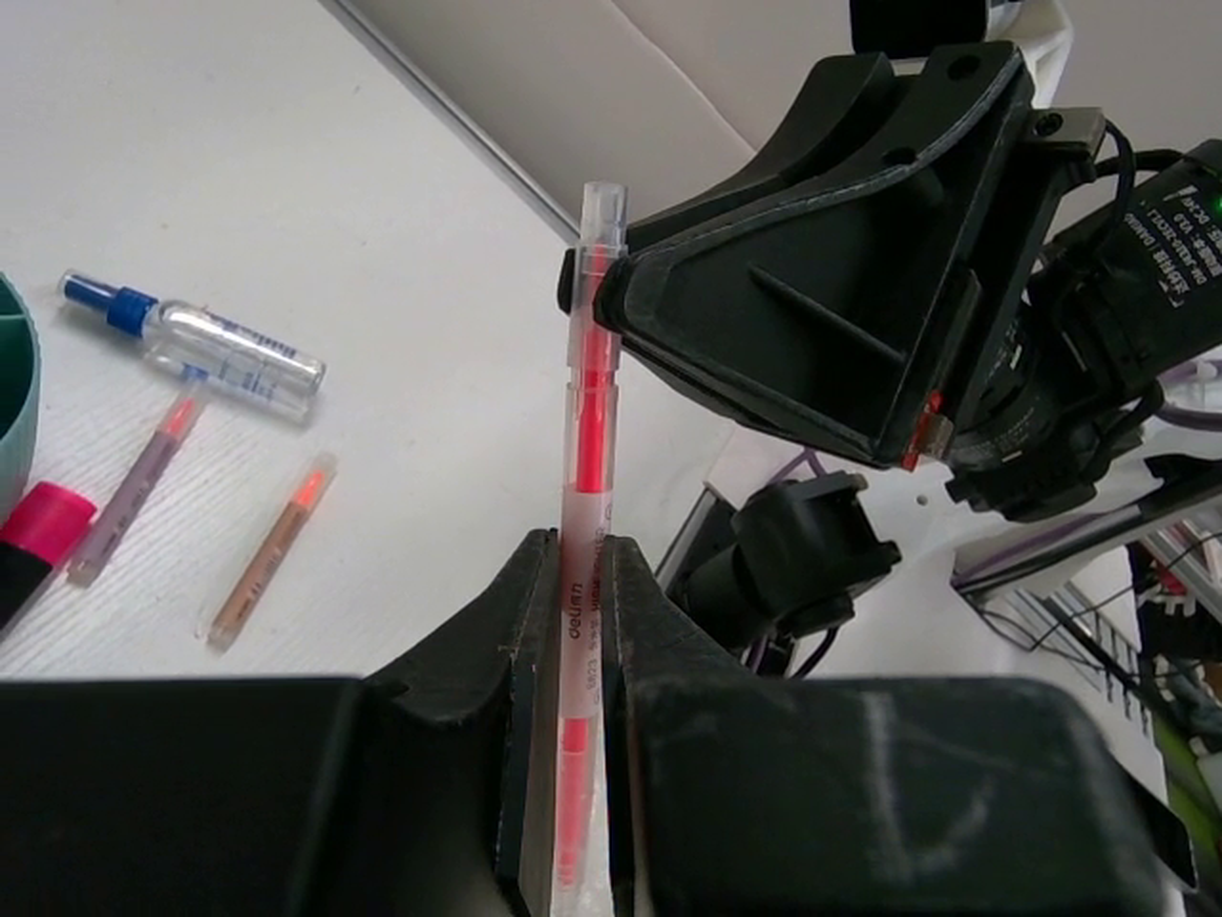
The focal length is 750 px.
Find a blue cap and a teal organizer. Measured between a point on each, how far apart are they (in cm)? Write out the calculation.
Blue cap: at (125, 306), depth ≈ 37.7 cm
Teal organizer: at (20, 342), depth ≈ 28.3 cm
Offset in the image plane ≈ 4.1 cm
Depth offset = 37.7 - 28.3 = 9.4 cm
Distance = √(offset in the image plane² + depth offset²) = √(4.1² + 9.4²) = 10.3 cm
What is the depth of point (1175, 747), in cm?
271.6
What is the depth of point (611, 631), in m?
0.095
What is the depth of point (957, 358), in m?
0.180
